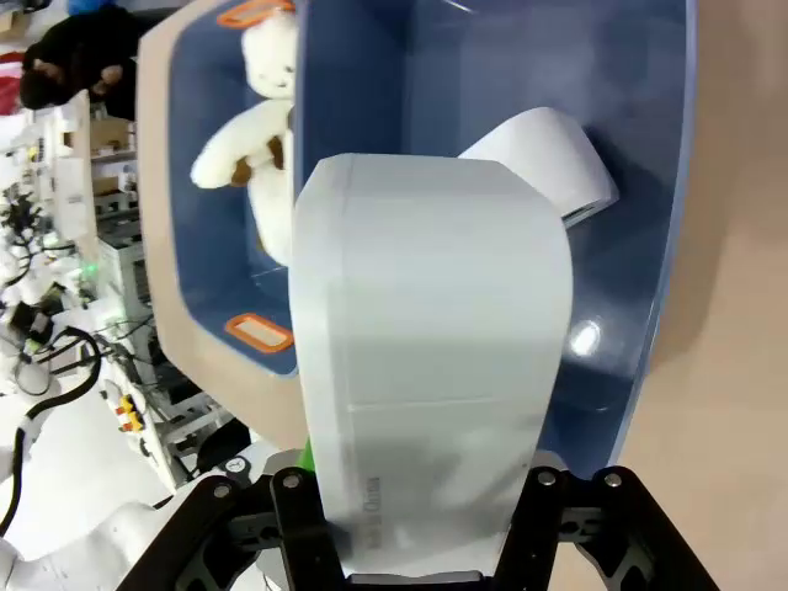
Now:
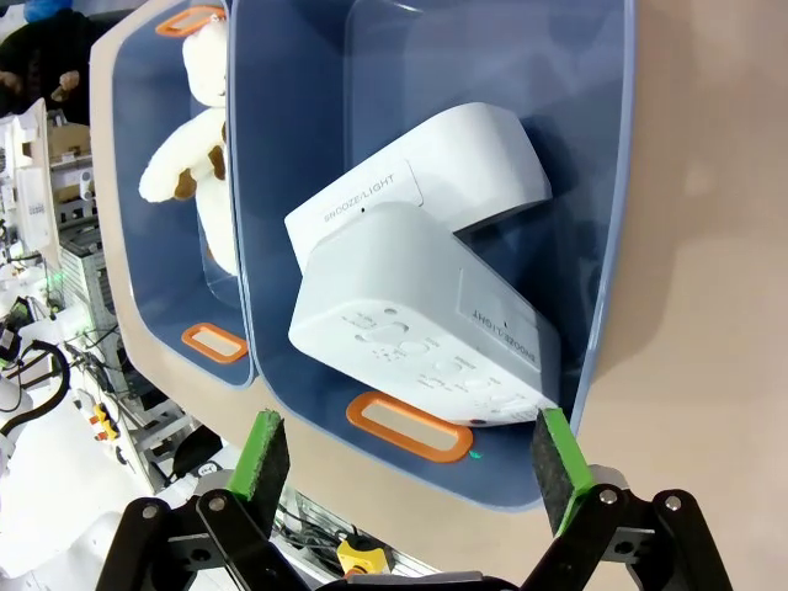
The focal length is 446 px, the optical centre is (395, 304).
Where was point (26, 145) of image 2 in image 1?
[67, 135]
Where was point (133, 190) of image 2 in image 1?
[182, 179]
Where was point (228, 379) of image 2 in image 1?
[273, 369]
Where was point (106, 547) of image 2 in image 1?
[126, 535]
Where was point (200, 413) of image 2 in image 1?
[233, 405]
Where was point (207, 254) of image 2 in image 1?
[256, 244]
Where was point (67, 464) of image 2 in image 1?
[88, 453]
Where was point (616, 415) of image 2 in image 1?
[660, 420]
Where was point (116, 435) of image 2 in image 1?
[141, 427]
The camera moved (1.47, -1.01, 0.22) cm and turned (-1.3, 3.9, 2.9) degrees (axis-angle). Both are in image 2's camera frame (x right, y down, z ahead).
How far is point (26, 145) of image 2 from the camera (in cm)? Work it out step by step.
Same point in image 1: (67, 135)
Lens distortion: too large to triangulate
Depth by eye: about 110.7 cm
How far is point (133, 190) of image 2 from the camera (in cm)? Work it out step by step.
Same point in image 1: (182, 179)
Lens distortion: too large to triangulate
Depth by eye: about 35.7 cm
